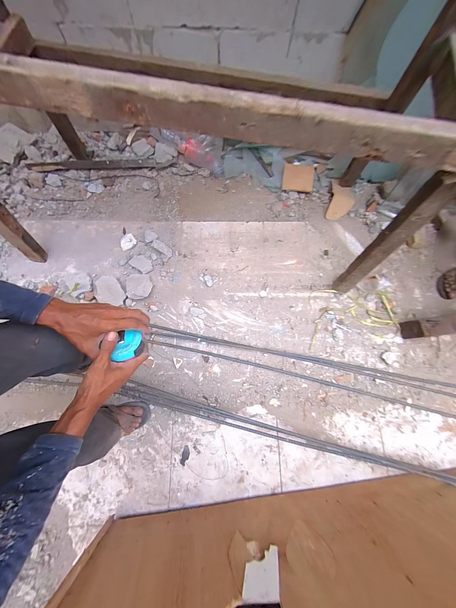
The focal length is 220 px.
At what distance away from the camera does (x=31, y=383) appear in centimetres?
84.8

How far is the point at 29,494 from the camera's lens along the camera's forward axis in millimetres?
277

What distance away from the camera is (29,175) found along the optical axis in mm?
1136

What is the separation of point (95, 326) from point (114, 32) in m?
1.204

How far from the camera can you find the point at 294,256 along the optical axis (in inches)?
40.83

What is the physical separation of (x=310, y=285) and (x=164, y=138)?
106.1cm

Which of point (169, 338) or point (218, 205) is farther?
point (218, 205)

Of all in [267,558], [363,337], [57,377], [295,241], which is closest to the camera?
[267,558]

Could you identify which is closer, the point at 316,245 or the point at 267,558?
the point at 267,558

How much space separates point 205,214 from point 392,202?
35.96 inches

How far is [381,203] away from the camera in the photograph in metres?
1.090

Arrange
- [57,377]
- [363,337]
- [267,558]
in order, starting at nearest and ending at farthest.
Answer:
[267,558] < [57,377] < [363,337]

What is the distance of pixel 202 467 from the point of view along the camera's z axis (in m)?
0.805

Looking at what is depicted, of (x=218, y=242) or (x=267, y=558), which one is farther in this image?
(x=218, y=242)

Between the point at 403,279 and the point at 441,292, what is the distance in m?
0.169

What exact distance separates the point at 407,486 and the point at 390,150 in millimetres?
1014

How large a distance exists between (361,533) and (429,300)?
95.1cm

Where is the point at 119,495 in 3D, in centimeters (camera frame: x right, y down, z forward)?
(-38.4, 67.9, 77.6)

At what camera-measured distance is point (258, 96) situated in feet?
1.181

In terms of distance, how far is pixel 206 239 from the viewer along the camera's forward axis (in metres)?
1.050

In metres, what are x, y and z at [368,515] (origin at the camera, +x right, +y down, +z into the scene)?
(0.410, 0.617, 0.637)

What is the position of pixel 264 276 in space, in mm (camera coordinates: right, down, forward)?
(168, -126, 1003)

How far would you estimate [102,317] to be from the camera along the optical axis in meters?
0.373
